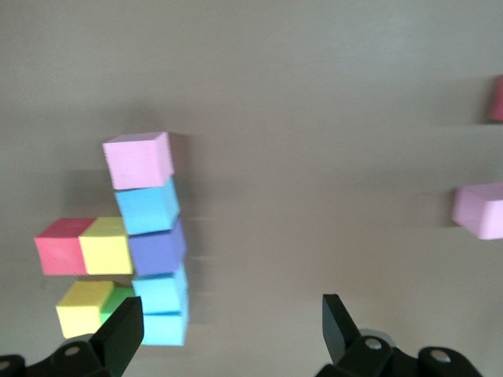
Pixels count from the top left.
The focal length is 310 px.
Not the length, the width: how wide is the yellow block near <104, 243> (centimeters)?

The real-world width of the yellow block near <104, 243> is close to 6.4cm.

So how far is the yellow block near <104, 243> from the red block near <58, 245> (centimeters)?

The direct distance between the yellow block near <104, 243> and the red block near <58, 245> works out to 6.4cm.

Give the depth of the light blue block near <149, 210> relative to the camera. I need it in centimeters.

The light blue block near <149, 210> is at a depth of 39.7cm.

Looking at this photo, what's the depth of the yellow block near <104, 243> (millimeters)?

From the lens, the yellow block near <104, 243> is about 410mm away.

